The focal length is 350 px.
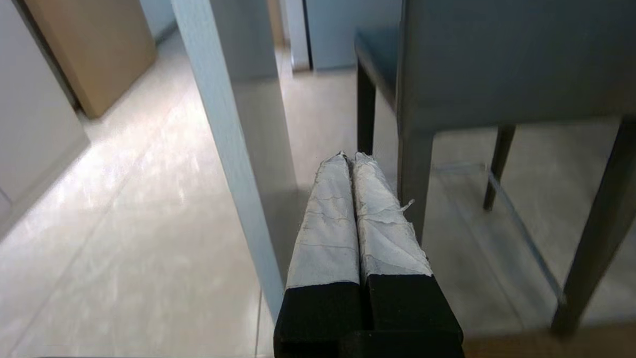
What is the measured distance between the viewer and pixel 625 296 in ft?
2.722

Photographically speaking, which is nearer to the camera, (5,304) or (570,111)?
(570,111)

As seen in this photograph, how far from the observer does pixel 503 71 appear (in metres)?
0.411

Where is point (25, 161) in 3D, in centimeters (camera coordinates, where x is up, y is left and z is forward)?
(6.8, 113.4, 132.1)

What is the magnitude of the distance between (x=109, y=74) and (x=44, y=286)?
1.515m

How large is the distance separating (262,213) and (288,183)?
413 millimetres

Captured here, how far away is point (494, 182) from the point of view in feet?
3.284

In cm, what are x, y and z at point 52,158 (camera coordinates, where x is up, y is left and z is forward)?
(8.6, 113.0, 145.3)

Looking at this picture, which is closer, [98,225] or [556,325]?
[556,325]

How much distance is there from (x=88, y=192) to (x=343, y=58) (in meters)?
1.534

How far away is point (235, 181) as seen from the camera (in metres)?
0.499

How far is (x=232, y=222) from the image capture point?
46.07 inches

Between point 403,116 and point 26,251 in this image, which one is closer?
point 403,116

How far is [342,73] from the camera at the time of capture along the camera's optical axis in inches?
85.95

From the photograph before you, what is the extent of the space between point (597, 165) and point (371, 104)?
0.977m

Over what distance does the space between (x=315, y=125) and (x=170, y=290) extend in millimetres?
995

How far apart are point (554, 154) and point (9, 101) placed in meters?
2.083

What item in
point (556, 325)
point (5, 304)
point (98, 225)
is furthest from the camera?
point (98, 225)

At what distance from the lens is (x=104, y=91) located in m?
2.019

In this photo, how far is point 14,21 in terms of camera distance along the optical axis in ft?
4.446

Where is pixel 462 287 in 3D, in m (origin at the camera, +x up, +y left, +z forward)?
(-0.281, -0.376, 0.889)

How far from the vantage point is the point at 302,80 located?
7.014 ft

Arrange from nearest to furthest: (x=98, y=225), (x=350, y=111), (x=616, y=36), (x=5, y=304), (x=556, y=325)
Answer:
(x=616, y=36) → (x=556, y=325) → (x=5, y=304) → (x=98, y=225) → (x=350, y=111)
